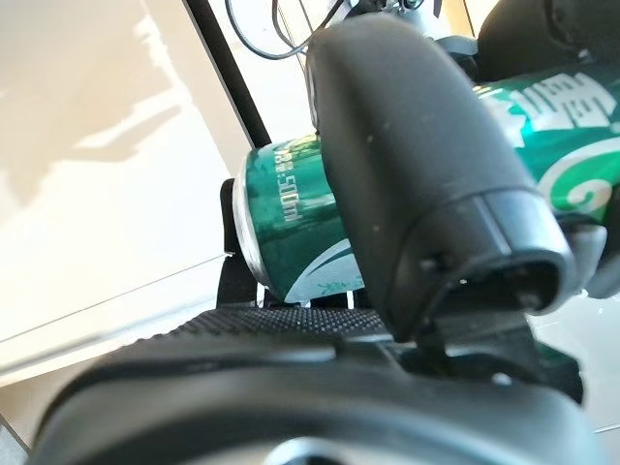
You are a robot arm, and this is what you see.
Q: Find the depth of pixel (527, 239).
A: 43 mm.
Q: In terms of depth, which comes first from the camera: pixel (492, 316) or pixel (250, 141)?
A: Pixel (492, 316).
Q: Camera distance of pixel (491, 213)?
A: 45 mm.
Q: How far into the scene is pixel (472, 212), counting from the camera?
A: 45 mm.
